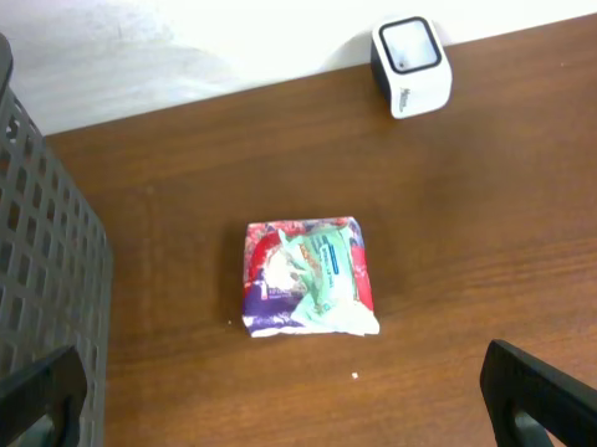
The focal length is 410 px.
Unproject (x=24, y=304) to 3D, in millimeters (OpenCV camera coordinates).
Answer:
(-208, 62, 297)

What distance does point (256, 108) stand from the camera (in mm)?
645

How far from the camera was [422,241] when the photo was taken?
1.628 ft

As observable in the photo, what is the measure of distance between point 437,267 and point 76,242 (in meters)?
0.40

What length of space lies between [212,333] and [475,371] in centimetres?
28.5

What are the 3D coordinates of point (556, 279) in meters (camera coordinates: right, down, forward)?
(0.288, 0.063, 0.456)

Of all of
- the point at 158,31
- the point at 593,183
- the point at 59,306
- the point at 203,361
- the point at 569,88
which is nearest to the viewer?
the point at 59,306

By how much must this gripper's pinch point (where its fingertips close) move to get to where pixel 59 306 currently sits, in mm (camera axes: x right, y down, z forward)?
(-208, 39, 254)

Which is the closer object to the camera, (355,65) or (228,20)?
(228,20)

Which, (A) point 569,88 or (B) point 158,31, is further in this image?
(A) point 569,88

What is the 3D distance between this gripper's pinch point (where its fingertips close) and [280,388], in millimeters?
356

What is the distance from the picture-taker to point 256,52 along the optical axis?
62.4 centimetres

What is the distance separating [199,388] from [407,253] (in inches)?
11.10

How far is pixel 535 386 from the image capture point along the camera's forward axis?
0.255 ft

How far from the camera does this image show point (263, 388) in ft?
1.39

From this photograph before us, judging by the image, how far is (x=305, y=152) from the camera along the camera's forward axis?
58.8 centimetres

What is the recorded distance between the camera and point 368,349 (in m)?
0.43

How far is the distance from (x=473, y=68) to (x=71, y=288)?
64.0 cm

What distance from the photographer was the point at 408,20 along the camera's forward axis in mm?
581

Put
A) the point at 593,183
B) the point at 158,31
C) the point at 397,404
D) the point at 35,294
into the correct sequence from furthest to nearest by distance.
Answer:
the point at 158,31 > the point at 593,183 > the point at 397,404 > the point at 35,294

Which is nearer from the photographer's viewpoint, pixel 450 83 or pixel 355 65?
pixel 450 83

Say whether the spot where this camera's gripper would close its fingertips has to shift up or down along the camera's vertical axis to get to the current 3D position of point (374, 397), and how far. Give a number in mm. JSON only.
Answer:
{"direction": "down", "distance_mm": 143}

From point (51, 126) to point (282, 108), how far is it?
1.274ft

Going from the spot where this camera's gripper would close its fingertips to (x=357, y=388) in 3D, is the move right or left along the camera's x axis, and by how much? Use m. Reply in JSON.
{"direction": "right", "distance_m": 0.064}

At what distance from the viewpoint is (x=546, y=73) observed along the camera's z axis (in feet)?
2.05

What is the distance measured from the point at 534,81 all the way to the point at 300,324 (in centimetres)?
51.9

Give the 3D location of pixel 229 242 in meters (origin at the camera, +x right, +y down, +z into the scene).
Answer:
(-0.090, 0.025, 0.521)
